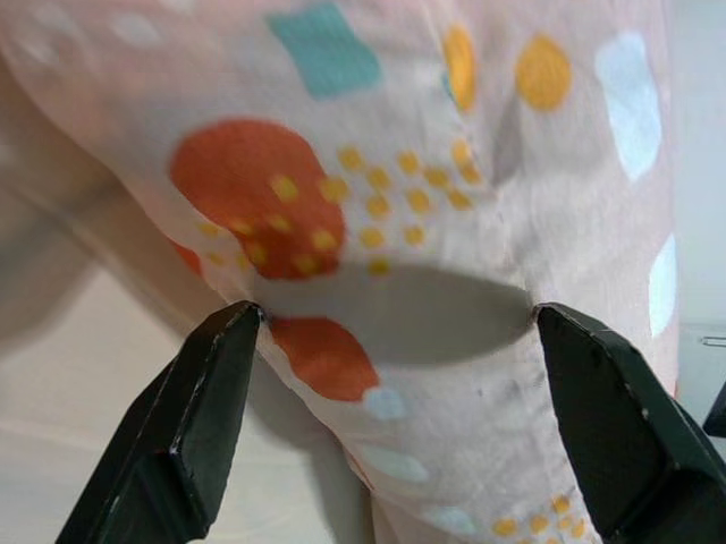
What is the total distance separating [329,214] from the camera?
9.3 centimetres

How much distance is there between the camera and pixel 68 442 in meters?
0.146

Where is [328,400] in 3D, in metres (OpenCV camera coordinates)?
(-0.010, 0.035, 0.122)

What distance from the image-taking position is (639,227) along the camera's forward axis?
131 millimetres

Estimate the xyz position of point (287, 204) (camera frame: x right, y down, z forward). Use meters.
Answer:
(-0.016, -0.013, 0.090)

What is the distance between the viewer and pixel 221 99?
0.256 feet

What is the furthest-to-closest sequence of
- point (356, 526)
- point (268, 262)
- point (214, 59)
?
point (356, 526) > point (268, 262) > point (214, 59)

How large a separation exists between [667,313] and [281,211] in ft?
0.445

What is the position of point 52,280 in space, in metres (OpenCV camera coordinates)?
(-0.095, 0.003, 0.138)

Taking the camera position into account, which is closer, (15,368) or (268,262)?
(268,262)

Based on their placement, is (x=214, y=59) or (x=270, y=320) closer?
(x=214, y=59)

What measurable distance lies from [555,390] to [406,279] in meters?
0.040

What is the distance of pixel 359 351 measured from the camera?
11.1cm

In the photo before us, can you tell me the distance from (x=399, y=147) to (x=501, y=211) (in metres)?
0.031

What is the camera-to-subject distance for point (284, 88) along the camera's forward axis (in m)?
0.078

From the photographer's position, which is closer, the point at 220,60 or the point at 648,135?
the point at 220,60

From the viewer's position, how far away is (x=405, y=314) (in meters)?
0.107

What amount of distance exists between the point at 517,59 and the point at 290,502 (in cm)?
21.3

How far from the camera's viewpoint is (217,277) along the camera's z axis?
0.110m

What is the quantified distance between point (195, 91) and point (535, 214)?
78mm

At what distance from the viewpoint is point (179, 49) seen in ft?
0.242

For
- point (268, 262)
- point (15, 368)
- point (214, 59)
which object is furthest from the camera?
point (15, 368)

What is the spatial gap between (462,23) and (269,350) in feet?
0.287
